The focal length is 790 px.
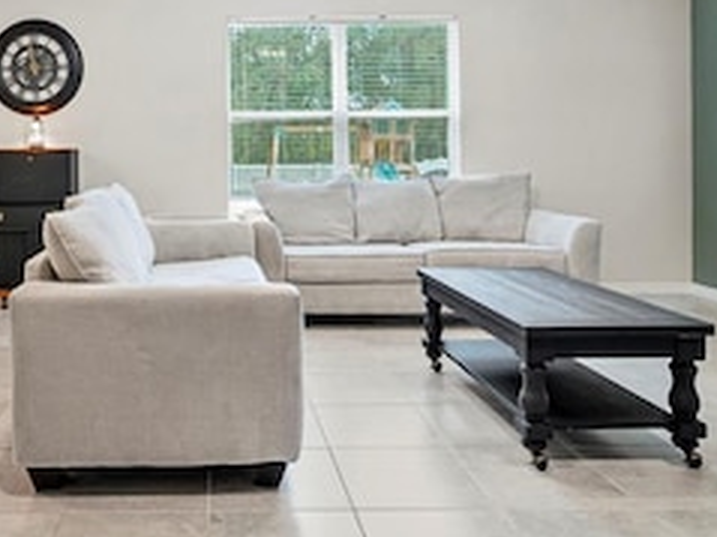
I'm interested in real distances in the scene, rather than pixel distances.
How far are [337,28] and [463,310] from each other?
130 inches

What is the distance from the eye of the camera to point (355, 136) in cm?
627

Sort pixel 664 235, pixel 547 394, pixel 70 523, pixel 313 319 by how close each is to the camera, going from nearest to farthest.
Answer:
pixel 70 523 → pixel 547 394 → pixel 313 319 → pixel 664 235

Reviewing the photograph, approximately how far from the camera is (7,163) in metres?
5.20

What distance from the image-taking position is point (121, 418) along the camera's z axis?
2515mm

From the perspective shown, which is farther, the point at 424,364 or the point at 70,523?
the point at 424,364

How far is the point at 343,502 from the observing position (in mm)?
2593

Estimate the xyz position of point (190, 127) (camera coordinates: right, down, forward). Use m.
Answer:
(-1.32, -1.09, 5.90)

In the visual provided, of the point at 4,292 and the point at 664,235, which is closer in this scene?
the point at 4,292

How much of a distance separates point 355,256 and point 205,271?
118 cm

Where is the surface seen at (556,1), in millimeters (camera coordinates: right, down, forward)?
(1461, -2085, 6307)

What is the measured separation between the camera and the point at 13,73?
5.52m

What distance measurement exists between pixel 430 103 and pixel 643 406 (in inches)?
143

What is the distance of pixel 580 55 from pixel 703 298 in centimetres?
199

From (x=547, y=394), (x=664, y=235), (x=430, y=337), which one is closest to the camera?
(x=547, y=394)

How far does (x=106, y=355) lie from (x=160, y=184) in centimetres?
365

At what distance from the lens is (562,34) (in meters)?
6.35

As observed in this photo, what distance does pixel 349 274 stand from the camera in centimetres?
513

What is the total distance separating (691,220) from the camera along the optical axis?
6650 millimetres

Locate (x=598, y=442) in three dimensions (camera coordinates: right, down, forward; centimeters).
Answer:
(84, 62, 329)

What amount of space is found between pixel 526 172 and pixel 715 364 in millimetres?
2253

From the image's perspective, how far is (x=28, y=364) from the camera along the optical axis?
2.41 metres
